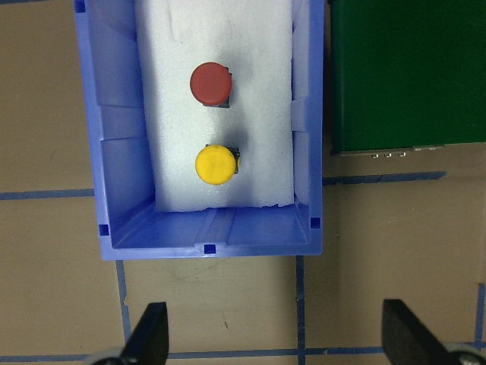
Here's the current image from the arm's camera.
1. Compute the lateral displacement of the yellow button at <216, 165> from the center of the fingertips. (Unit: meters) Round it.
left by 0.04 m
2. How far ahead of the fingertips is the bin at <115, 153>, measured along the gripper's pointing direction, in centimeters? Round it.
around 19 cm
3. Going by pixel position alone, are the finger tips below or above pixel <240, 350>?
above
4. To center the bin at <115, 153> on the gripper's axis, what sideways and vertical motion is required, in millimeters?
left by 139 mm / up by 66 mm
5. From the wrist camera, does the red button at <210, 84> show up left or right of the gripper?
left
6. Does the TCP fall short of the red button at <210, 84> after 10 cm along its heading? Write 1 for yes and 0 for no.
1
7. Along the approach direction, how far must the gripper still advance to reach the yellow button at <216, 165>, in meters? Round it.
around 0.19 m
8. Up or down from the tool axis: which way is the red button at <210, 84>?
up
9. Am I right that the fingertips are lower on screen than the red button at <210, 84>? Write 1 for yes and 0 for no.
1
